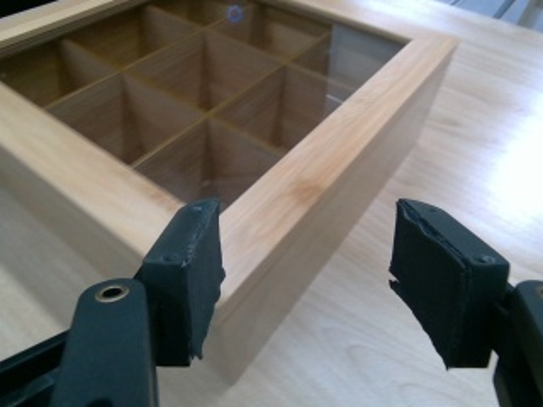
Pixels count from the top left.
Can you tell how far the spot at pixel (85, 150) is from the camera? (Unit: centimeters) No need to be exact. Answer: 17 cm
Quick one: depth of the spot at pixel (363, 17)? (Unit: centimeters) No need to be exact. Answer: 26 cm
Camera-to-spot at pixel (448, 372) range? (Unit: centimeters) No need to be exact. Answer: 18 cm
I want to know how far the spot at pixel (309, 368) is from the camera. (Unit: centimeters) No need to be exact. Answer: 18 cm
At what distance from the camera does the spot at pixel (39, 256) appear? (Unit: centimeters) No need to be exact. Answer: 22 cm
